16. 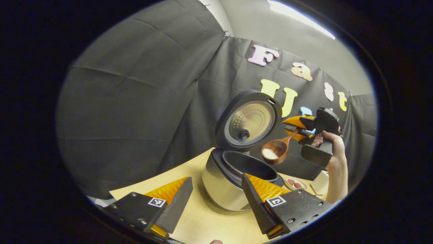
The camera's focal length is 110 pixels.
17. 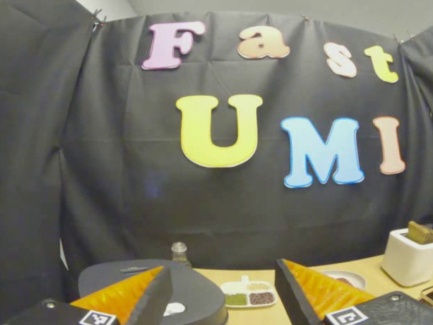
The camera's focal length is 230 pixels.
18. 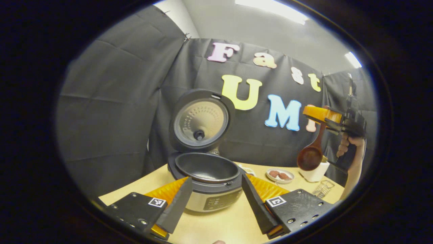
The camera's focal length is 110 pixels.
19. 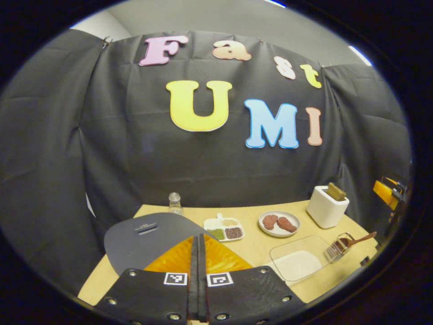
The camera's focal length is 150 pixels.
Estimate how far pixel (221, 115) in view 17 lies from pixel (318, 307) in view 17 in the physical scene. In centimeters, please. Straight line: 86.8 centimetres.
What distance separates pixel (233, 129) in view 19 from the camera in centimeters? It's 75.4 centimetres away.
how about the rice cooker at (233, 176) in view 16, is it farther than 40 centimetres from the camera no
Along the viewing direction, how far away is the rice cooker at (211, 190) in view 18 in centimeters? Around 19.5 centimetres.
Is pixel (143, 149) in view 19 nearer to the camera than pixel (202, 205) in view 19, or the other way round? Pixel (143, 149) in view 19 is nearer the lens.
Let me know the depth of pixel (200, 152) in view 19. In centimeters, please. Depth: 74.9 centimetres.
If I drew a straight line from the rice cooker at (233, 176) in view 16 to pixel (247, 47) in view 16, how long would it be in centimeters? About 126.0 centimetres apart.
